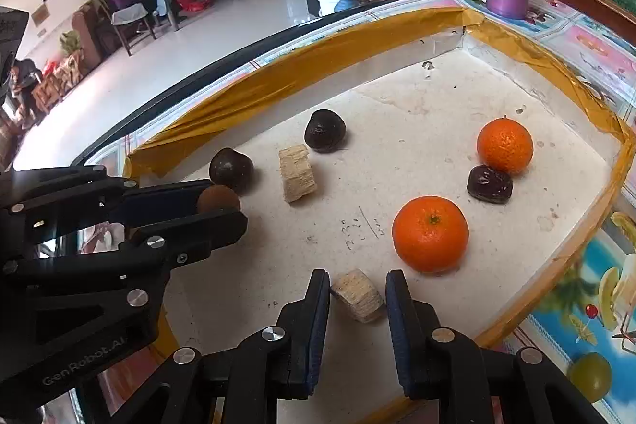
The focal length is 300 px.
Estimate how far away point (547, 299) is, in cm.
12.3
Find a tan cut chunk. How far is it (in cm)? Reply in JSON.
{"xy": [298, 183], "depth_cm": 15.0}
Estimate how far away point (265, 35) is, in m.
1.990
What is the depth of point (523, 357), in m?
0.063
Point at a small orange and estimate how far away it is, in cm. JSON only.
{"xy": [429, 231], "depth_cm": 12.0}
